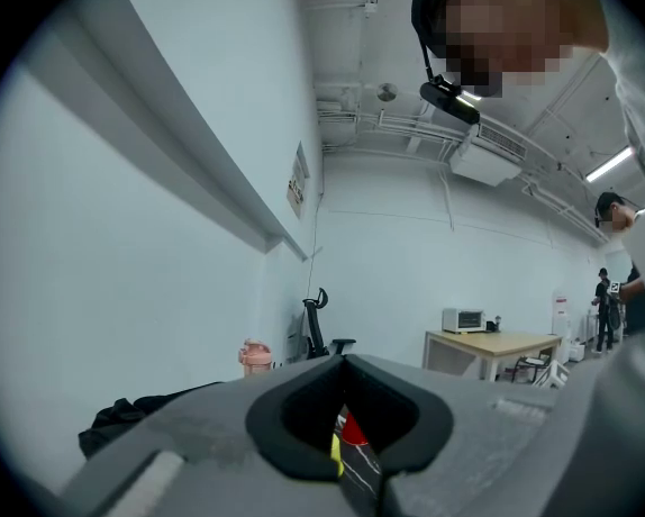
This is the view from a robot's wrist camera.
I'd like to know which is nearer the camera: point column 397, row 327 or point column 279, row 273. Answer: point column 279, row 273
Is the gap between the camera and point column 408, row 128 smaller than 3 m? Answer: yes
For point column 316, row 123 and point column 379, row 172, which is farther from the camera? Answer: point column 379, row 172
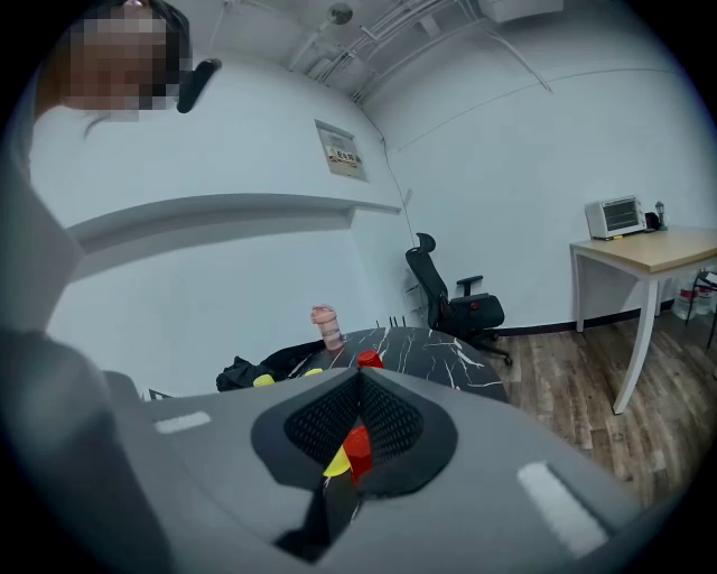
Is the gap between the camera and point column 300, row 368 smaller than 0.3 m? Answer: no
For point column 439, row 191 and point column 450, row 350, which is farther from the camera? Answer: point column 439, row 191
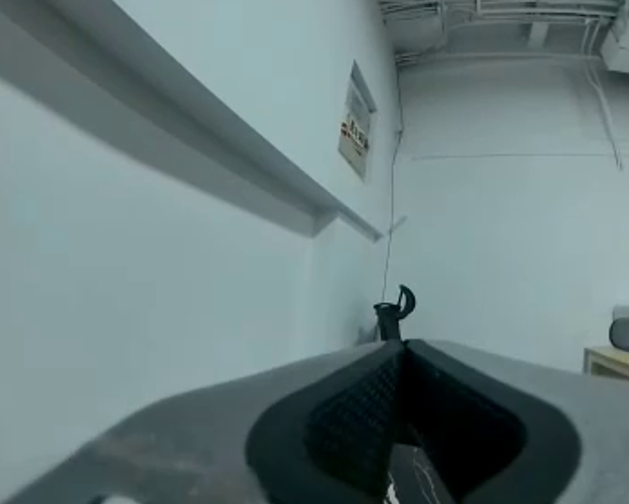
Is the gap between the camera and point column 202, row 376 smaller than 1.2 m? Answer: yes
For point column 280, row 305 and point column 416, row 193, which is farther from the camera? Answer: point column 416, row 193
